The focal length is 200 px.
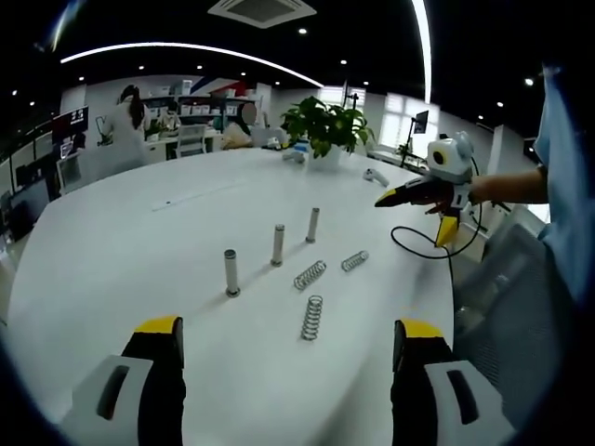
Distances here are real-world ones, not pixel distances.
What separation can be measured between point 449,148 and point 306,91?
22.759 feet

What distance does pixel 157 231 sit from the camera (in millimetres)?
292

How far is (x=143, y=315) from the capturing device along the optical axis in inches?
6.05

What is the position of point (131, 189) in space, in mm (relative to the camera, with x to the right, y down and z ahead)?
(-514, -135, 462)

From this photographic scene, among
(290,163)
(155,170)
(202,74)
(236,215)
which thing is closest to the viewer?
(236,215)

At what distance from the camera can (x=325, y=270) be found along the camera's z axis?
0.869ft

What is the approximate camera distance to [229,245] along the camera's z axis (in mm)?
287

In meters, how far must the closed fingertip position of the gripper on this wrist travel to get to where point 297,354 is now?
0.067

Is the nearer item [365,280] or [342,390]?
[342,390]

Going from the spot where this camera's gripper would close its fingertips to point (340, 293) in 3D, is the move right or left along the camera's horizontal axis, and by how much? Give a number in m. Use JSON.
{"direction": "right", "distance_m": 0.057}

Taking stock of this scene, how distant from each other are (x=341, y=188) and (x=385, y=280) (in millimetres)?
432

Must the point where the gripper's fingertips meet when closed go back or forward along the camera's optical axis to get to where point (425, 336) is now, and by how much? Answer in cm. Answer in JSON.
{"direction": "back", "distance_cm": 4.1}

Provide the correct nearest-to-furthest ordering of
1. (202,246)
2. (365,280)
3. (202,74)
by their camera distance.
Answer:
(365,280) → (202,246) → (202,74)

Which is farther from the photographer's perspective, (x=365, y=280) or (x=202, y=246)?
(x=202, y=246)

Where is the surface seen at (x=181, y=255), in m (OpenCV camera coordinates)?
(-0.160, 0.035, 0.252)

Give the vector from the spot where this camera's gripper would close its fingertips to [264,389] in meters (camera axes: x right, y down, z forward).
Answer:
(-0.026, 0.071, 0.005)

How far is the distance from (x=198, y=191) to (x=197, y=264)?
29.4 centimetres

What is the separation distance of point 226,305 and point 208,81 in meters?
6.517

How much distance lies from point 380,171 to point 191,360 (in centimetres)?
127.8

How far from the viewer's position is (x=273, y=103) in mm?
6103

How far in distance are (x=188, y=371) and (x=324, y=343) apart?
0.131 metres

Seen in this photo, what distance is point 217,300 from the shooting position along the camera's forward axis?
19.7 cm

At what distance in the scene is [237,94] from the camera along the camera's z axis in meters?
4.964

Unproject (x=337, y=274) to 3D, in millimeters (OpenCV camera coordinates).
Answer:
(63, 60, 260)

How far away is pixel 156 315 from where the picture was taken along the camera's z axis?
6.28 inches

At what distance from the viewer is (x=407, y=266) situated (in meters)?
0.289

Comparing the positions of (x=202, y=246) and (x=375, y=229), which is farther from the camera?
(x=375, y=229)
